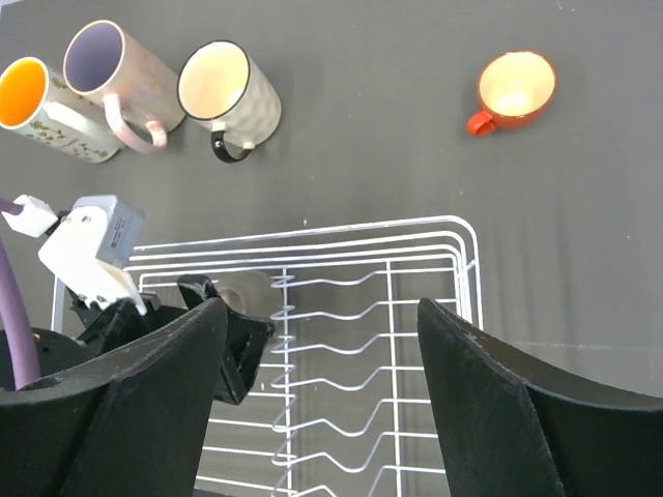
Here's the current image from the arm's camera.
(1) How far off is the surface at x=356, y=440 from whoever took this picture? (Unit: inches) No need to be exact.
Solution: About 16 inches.
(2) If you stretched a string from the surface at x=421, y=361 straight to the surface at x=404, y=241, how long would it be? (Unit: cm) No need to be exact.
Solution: About 12 centimetres.
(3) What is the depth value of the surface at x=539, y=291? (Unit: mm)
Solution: About 371 millimetres.
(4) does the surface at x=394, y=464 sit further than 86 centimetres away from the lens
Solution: Nope.
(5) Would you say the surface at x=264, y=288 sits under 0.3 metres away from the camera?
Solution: Nope.
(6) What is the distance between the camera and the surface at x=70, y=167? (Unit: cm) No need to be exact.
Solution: About 58 centimetres.
